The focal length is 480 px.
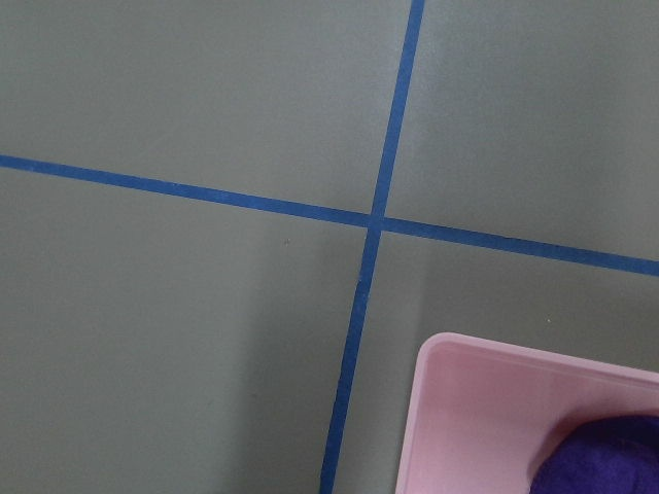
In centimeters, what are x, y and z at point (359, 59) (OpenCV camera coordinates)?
(2.3, -14.6, 37.2)

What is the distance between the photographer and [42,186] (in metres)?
0.395

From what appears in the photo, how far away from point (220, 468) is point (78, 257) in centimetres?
19.8

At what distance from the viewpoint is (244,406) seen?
34.4cm

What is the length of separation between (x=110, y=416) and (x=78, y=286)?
0.340 feet

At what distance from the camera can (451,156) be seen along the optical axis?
0.350 meters

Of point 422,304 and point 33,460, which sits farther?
point 33,460

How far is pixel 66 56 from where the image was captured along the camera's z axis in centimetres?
41.1

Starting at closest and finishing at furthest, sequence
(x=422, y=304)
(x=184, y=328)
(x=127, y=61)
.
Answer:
(x=422, y=304), (x=184, y=328), (x=127, y=61)

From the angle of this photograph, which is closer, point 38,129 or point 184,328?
point 184,328

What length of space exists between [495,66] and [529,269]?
0.153 meters

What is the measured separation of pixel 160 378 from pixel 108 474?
7.9cm

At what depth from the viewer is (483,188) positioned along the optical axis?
0.344m

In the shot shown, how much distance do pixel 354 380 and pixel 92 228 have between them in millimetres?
240

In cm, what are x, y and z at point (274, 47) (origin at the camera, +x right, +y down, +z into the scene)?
(-4.5, -16.0, 38.4)

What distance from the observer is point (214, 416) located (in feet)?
1.136

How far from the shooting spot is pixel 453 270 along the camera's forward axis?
0.338 metres

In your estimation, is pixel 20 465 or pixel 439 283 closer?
pixel 439 283

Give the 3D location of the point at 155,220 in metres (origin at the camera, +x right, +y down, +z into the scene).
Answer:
(-0.138, -0.020, 0.376)

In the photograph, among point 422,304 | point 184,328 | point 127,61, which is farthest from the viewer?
point 127,61

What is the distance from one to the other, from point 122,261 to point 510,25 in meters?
0.350

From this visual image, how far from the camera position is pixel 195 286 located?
363 millimetres

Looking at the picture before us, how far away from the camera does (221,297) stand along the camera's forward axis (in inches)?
14.12
